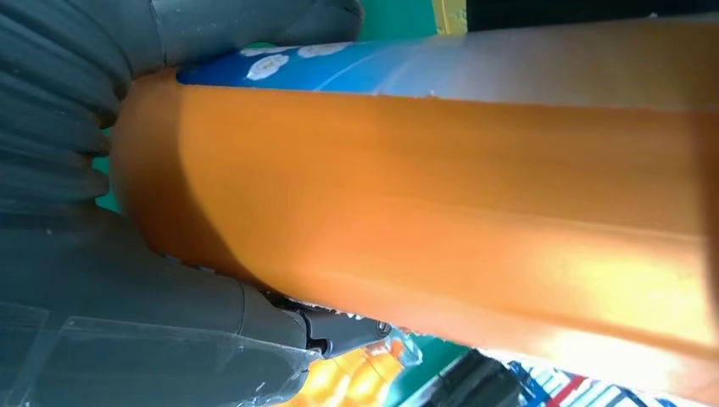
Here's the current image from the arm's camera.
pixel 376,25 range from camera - 21.9 centimetres
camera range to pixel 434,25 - 23.7 centimetres
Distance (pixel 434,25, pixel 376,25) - 4.4 centimetres
